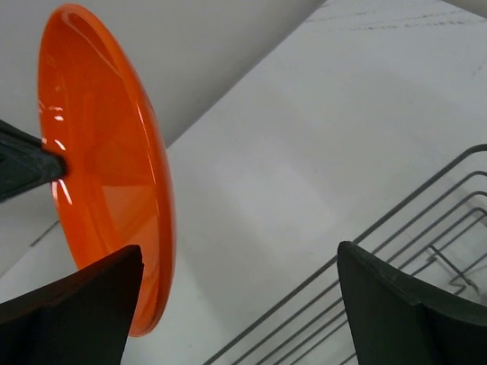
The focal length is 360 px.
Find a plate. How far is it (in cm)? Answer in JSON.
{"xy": [111, 175], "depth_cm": 19.5}
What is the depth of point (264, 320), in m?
0.445
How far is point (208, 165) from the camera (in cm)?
58.9
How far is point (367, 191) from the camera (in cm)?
44.9
